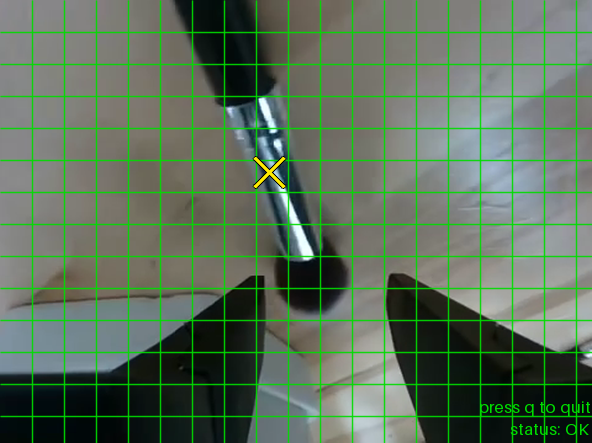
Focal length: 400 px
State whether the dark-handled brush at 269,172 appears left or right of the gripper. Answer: Compared with the jaws, the dark-handled brush at 269,172 is off to the left.
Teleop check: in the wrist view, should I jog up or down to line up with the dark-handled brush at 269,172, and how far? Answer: In the gripper's frame, the dark-handled brush at 269,172 sits relative to its pointing line, up or down, at 3.7 cm up.
